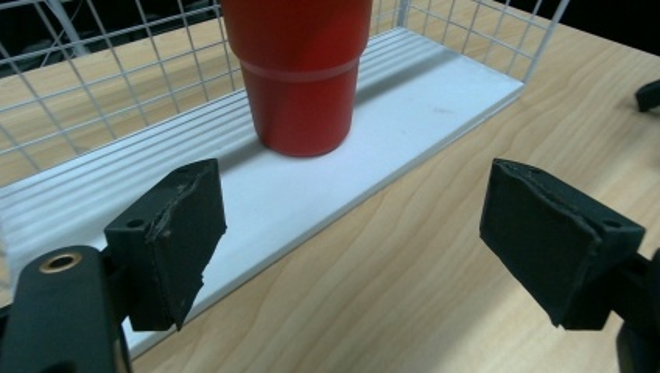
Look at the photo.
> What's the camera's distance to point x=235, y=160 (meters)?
~0.232 meters
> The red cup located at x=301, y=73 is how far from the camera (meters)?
~0.178 meters
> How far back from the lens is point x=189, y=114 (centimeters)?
~26.8 centimeters
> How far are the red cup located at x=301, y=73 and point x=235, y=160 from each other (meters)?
~0.084 meters
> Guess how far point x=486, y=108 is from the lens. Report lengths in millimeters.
~281 millimeters
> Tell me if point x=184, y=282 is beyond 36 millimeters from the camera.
yes
